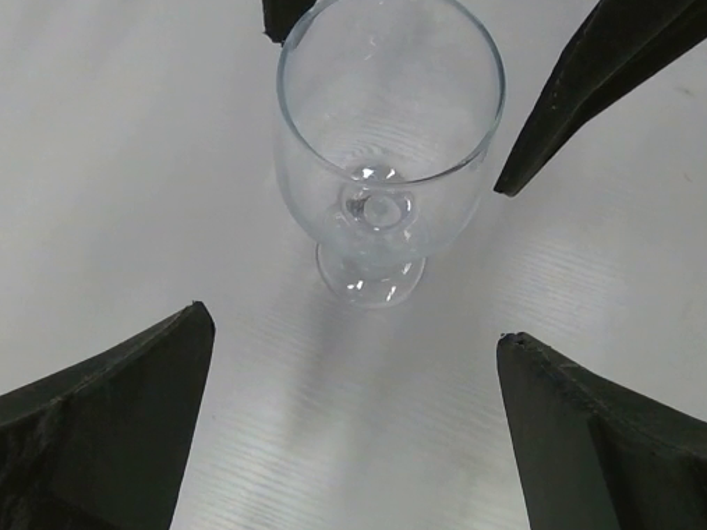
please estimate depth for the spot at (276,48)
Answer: Maybe 37.1 centimeters.
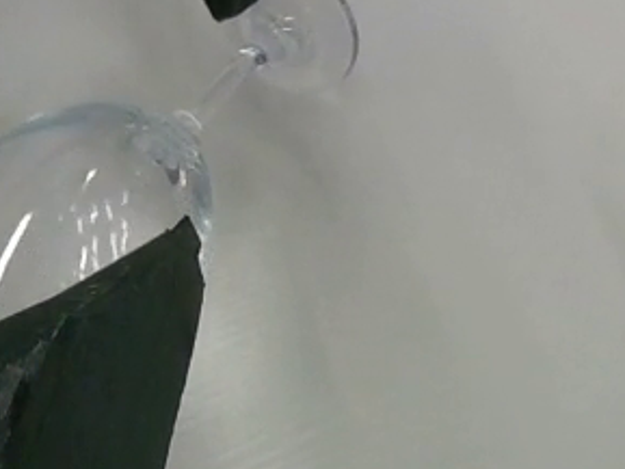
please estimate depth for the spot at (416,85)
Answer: Maybe 51.3 centimeters.
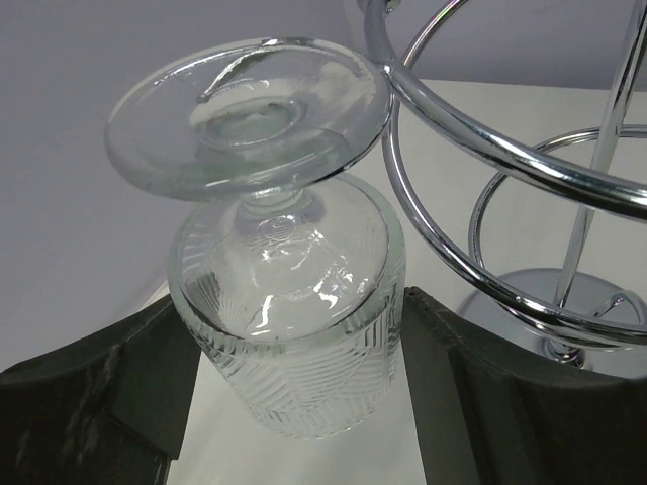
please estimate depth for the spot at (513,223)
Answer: Maybe 35.5 centimeters.
